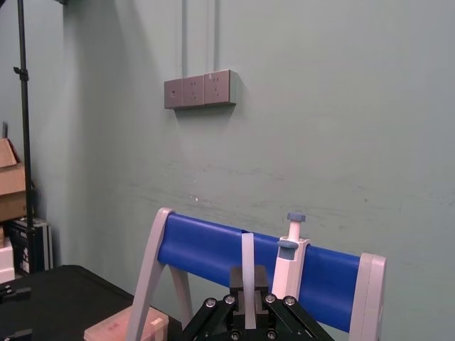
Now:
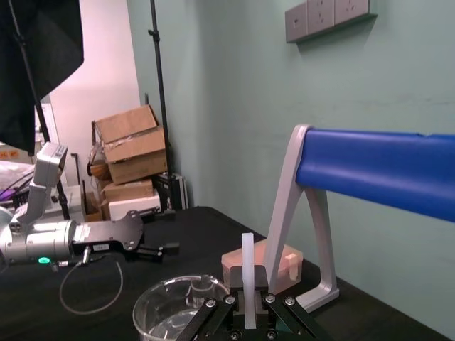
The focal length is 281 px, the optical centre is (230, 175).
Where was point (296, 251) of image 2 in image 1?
[161, 315]
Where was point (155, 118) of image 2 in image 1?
[15, 155]
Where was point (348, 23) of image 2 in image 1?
[215, 105]
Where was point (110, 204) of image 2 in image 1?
out of view
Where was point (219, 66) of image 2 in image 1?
[98, 113]
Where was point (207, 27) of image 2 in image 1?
[87, 72]
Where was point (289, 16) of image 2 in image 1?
[168, 86]
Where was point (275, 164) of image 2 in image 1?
[152, 216]
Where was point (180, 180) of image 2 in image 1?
[44, 227]
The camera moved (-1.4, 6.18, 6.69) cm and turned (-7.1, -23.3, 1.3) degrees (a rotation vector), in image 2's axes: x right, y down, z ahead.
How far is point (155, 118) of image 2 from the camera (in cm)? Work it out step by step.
Match in image 1: (15, 155)
Lens distortion: small
With the camera's turn undone = (15, 155) rotated by (7.1, 23.3, -1.3) degrees = (157, 129)
Parallax in y = 129 − 118 = 11 px
Pixels from centre = 129 − 175 = -46 px
Depth = (focal length × move down − pixels from centre × move ahead) ÷ parallax = (281 × 6.18 − (-46) × 6.69) ÷ 11 = (1736.58 − (-307.74)) ÷ 11 = 2044.32 ÷ 11 = 185.8 cm
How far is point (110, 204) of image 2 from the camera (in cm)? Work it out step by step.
Match in image 1: out of view, so can't triangulate
Depth by eye ≈ 174.1 cm
